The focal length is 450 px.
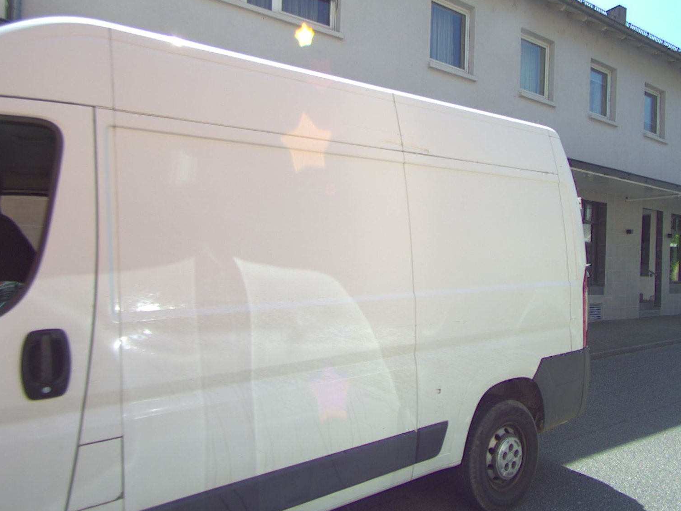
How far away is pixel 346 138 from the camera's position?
2.23m

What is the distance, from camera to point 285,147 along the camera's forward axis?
2.03 meters

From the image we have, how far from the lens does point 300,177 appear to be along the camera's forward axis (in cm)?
210

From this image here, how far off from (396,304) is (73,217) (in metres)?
1.58

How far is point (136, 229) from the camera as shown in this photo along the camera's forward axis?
3.35 meters

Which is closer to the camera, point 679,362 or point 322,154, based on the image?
point 322,154

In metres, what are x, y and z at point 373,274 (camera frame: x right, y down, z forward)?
(0.17, 0.09, 2.25)

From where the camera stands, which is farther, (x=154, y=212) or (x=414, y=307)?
(x=154, y=212)

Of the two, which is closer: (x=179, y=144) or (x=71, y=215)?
(x=179, y=144)

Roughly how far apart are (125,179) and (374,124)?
195 centimetres

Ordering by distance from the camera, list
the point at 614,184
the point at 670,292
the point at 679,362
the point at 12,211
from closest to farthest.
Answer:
the point at 12,211 → the point at 679,362 → the point at 614,184 → the point at 670,292

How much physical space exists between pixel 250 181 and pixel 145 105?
0.49m

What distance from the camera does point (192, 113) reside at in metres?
1.83

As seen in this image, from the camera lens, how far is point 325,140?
2.16 metres

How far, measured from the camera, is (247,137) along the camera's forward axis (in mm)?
1965

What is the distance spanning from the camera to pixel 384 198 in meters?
2.34

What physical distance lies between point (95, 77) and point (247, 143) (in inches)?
24.0

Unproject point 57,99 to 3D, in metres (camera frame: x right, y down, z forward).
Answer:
(-1.02, -0.54, 1.60)

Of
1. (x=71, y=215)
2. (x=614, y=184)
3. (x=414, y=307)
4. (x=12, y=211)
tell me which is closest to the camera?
(x=12, y=211)

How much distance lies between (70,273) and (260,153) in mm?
917

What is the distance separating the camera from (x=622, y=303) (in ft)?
38.4

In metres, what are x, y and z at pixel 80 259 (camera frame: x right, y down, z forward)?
(-1.07, 0.01, 1.83)

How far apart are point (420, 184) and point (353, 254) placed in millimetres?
591
